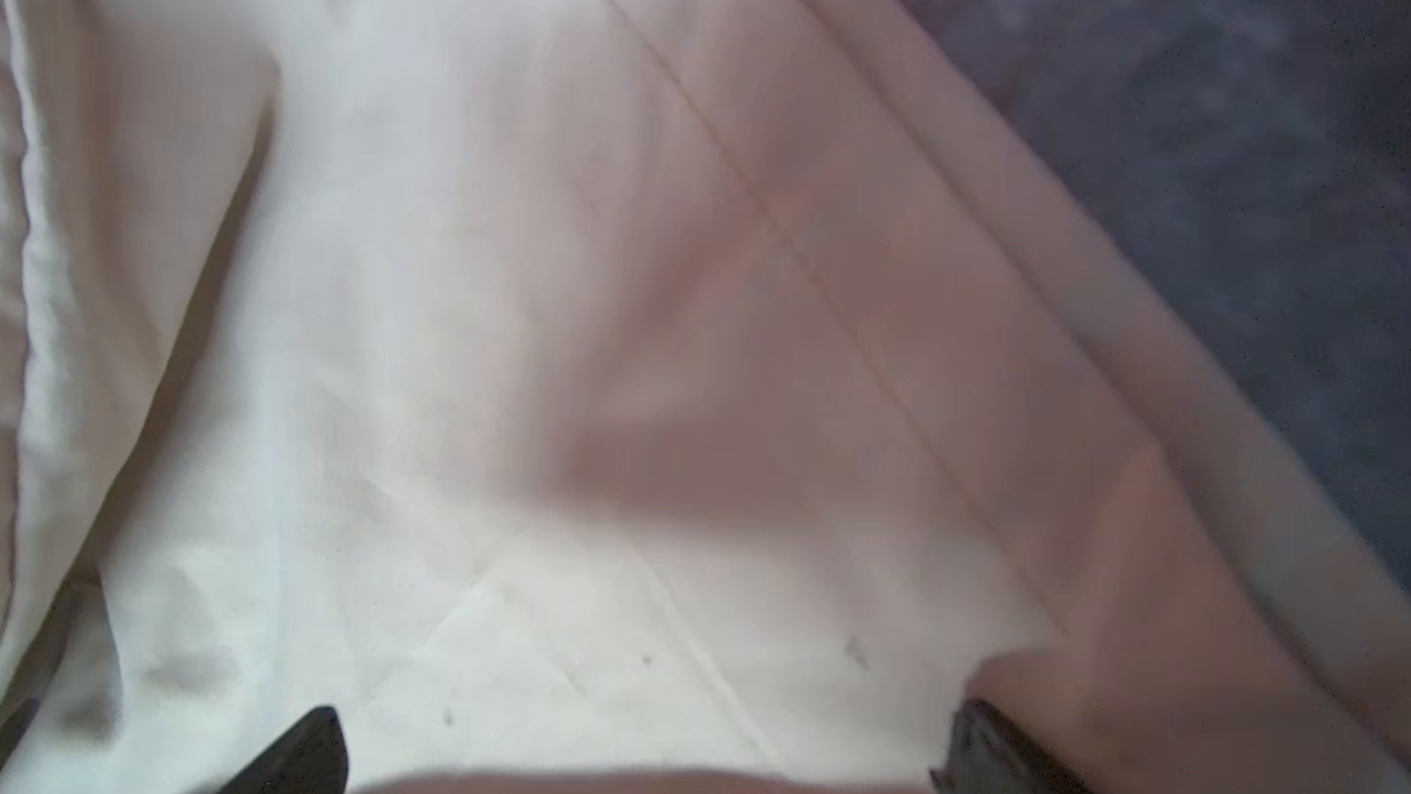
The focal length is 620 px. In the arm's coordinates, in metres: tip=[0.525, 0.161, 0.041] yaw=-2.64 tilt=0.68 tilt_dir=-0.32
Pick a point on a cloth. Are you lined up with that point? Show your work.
Cloth: at (584, 159)
Going straight down, the gripper lands at: (678, 698)
Offset right in the picture ≈ -0.016 m
Offset up in the picture ≈ 0.092 m
Picture right, in the arm's axes = (cos(yaw), sin(yaw)) = (cos(-2.64), sin(-2.64)) = (-0.877, -0.481)
Picture up, in the arm's axes = (-sin(yaw), cos(yaw)) = (0.481, -0.877)
Move = offset right · picture right + offset up · picture up = -0.016 · (-0.877, -0.481) + 0.092 · (0.481, -0.877) = (0.058, -0.073) m
Target = tip + move = (0.525, 0.161) + (0.058, -0.073) = (0.583, 0.088) m
Length of the move = √(0.058² + (-0.073)²) = 0.093 m
Lined up (within 0.02 m)? 0.093 ≥ 0.02, so no
